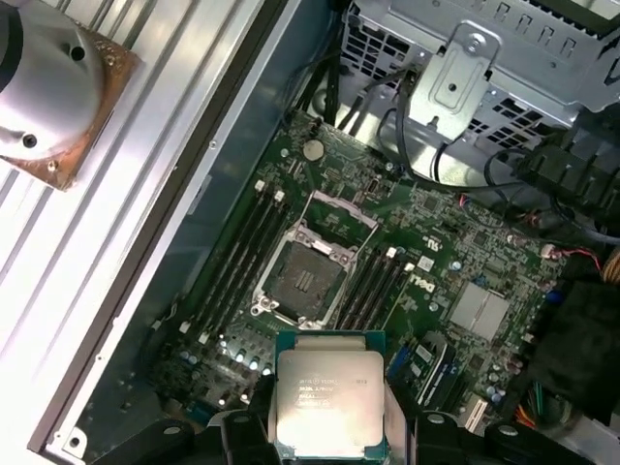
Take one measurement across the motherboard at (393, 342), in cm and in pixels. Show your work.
True span ≈ 30.7 cm
Opposite edges: (214, 247), (501, 400)
Apparent span = √((501 - 214)² + (400 - 247)²) = 325 px
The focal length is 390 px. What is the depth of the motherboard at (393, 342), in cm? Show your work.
Depth = focal length · true span / apparent span = 390 · 30.7 / 325 = 36.8 cm
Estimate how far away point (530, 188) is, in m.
0.357
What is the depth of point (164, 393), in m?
0.357
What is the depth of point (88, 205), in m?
0.390
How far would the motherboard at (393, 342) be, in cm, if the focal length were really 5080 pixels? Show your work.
Depth = focal length · true span / apparent span = 5080 · 30.7 / 325 = 479.9 cm
